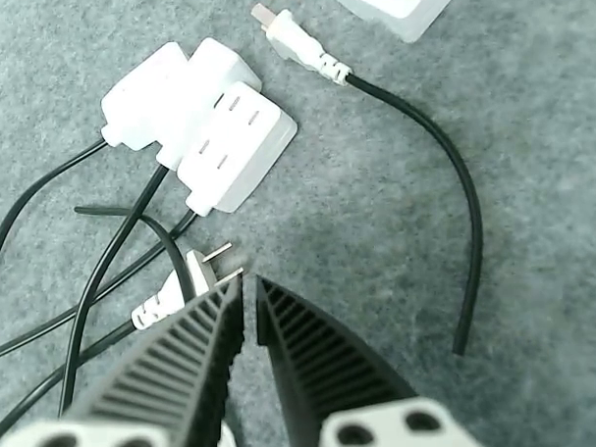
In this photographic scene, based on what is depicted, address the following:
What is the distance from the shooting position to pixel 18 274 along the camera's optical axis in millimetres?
194

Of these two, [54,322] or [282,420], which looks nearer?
[282,420]

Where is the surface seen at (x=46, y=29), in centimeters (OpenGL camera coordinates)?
(-12.9, 10.0, -22.6)

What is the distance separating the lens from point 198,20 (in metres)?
0.193

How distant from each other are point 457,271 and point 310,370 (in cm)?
6.6

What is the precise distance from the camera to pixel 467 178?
0.451 feet

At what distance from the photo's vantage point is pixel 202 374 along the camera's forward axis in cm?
8.8

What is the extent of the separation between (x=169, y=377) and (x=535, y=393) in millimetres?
98

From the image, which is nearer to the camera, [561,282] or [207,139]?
[561,282]

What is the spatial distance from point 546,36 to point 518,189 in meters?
0.049

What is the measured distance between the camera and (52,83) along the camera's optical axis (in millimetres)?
216

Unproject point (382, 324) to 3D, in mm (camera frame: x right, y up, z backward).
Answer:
(26, -31, -139)

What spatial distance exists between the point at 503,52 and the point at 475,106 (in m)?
0.019

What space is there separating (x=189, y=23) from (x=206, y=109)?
2.38 inches

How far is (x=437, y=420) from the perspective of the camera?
0.249 feet

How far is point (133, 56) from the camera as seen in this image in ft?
0.662

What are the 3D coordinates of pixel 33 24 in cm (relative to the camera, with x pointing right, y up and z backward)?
(-13.9, 10.5, -23.1)

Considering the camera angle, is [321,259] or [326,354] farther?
[321,259]

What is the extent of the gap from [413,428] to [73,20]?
23.9 cm

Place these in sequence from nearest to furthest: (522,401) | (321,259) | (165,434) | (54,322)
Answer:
(165,434) → (522,401) → (321,259) → (54,322)

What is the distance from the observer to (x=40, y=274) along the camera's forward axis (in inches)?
7.48

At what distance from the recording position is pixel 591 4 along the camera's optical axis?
13.6 cm

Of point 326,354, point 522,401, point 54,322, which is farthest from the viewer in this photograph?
point 54,322
